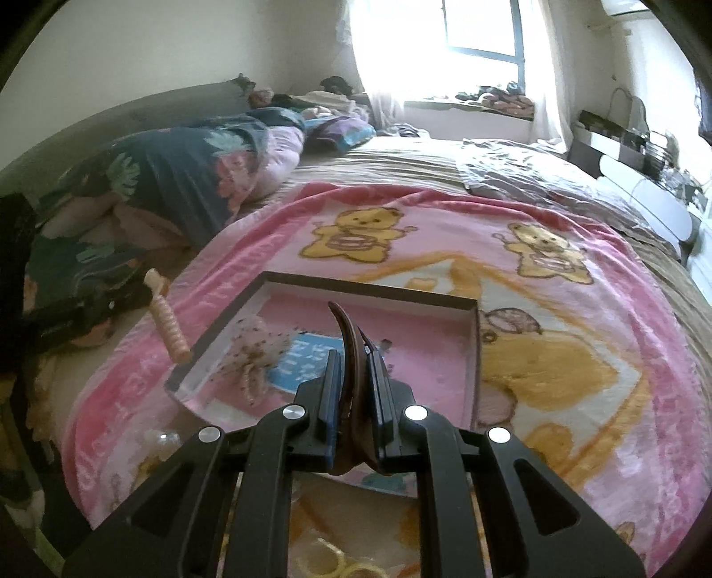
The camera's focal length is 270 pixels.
- point x=494, y=140 camera distance: 51.2 inches
- true distance point x=447, y=92 to the shallow tray box near x=370, y=289: 113.8 inches
- distance camera to the shallow tray box near x=370, y=289: 13.6 inches
- Euclidean point x=372, y=136–point x=339, y=110: 27.6 inches
- further back: point x=372, y=136 or point x=447, y=92: point x=447, y=92
